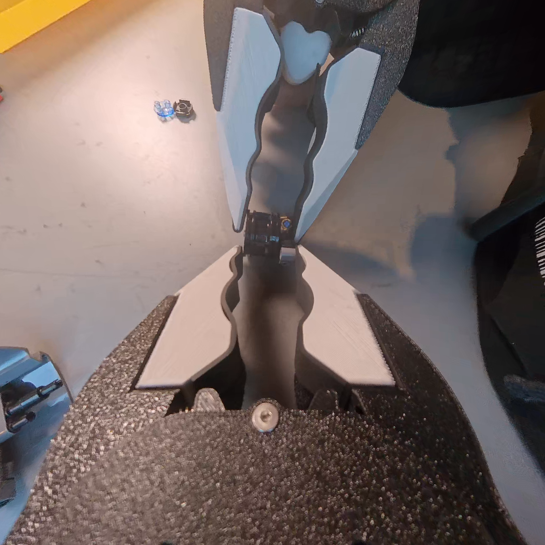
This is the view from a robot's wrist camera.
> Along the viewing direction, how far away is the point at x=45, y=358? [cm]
It's 13.1 centimeters away.
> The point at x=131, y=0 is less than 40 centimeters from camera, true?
Yes
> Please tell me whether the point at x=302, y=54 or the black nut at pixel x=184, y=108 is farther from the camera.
The black nut at pixel x=184, y=108, it's more distant.
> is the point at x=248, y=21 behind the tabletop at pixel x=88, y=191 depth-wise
No
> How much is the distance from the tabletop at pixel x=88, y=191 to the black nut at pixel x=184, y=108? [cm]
Looks like 10.0 centimeters.
